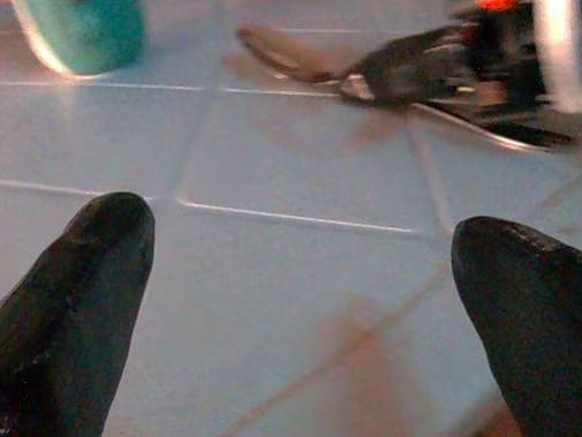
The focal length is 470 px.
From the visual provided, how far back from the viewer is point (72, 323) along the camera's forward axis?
2.49 inches

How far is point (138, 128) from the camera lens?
240 millimetres

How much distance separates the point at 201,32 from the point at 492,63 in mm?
241

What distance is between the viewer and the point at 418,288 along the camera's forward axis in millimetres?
149

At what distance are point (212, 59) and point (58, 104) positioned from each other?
0.332ft

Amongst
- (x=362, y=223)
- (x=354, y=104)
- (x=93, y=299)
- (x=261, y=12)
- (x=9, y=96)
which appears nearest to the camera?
(x=93, y=299)

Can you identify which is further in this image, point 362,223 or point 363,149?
point 363,149

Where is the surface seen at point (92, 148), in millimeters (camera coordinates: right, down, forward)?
(-100, -35, 229)

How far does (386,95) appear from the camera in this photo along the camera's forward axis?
22.2 cm

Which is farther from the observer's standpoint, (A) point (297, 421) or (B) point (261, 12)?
(B) point (261, 12)

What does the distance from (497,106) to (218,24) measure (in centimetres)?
25.1

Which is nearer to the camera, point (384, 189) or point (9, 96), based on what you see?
point (384, 189)

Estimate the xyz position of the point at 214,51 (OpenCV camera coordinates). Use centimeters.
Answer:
(-5.3, -11.7, 31.8)

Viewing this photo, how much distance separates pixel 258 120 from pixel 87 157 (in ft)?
0.285

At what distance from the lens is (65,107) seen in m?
0.266

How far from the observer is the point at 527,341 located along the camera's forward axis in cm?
7.7

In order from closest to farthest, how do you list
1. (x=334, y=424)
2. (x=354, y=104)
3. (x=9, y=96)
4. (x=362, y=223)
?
1. (x=334, y=424)
2. (x=362, y=223)
3. (x=354, y=104)
4. (x=9, y=96)

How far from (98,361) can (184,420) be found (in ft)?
0.184

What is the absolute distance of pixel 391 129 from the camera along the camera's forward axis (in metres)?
0.222

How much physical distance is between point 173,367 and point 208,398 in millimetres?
14

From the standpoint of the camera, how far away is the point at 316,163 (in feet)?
0.673

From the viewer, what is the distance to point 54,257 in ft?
0.231

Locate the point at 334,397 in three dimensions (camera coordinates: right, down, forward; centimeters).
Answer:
(1.1, 4.6, 12.4)
